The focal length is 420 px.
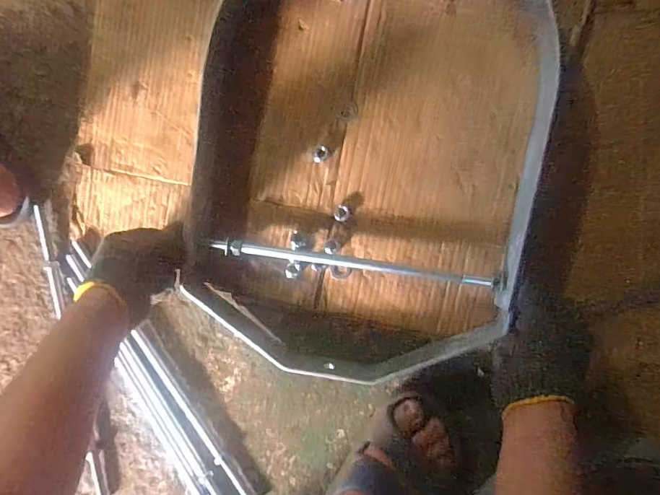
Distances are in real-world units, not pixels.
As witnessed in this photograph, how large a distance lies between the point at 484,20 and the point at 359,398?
0.474 metres

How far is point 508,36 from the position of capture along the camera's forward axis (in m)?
0.462

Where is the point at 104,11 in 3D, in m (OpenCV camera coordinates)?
(-0.289, -0.302, 0.535)

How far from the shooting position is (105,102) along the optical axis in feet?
1.779

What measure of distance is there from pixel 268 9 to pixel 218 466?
58.5 centimetres

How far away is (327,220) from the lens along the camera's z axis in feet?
1.680

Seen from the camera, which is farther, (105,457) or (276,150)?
(105,457)

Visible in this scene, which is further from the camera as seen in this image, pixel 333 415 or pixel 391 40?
pixel 333 415

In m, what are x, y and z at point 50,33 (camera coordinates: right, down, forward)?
(-0.378, -0.289, 0.565)

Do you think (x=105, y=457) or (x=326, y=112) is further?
(x=105, y=457)

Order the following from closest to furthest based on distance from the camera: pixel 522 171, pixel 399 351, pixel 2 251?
pixel 522 171 → pixel 399 351 → pixel 2 251

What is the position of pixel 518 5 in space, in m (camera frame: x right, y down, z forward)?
(0.203, -0.260, 0.449)

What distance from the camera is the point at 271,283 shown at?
0.533 m

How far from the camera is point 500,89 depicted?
0.472m

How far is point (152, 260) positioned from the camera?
470 millimetres

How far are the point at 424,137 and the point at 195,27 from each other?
1.025 feet

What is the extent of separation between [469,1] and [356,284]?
1.138 feet

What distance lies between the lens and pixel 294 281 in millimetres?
524

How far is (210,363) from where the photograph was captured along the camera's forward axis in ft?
1.857

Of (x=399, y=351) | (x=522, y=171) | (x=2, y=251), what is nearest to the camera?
(x=522, y=171)

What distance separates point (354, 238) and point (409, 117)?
0.156m

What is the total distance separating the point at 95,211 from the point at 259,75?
284 mm

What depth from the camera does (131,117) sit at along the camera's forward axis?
53.7 cm
